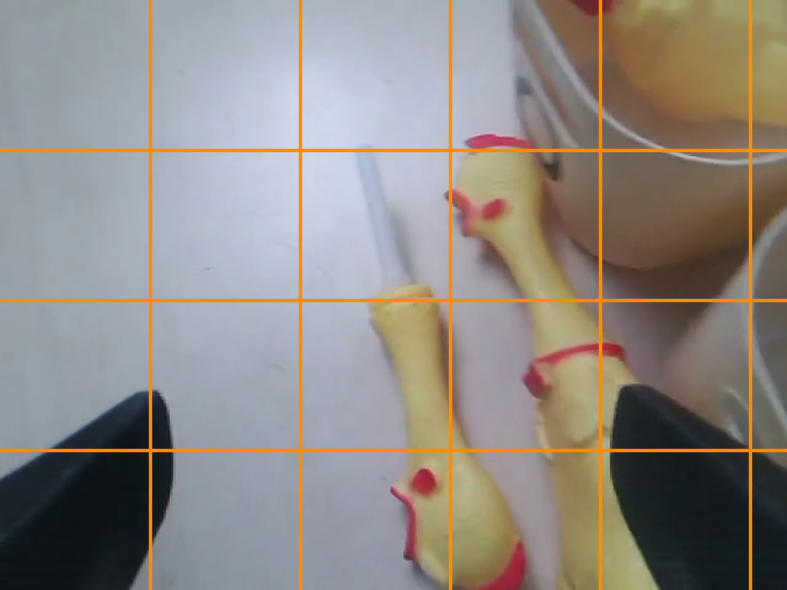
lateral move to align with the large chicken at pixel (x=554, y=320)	Right: 0.080 m.
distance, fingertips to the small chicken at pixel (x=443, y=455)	0.192 m.
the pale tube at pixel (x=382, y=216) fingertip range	0.277 m.
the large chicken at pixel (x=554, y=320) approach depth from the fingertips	0.168 m.
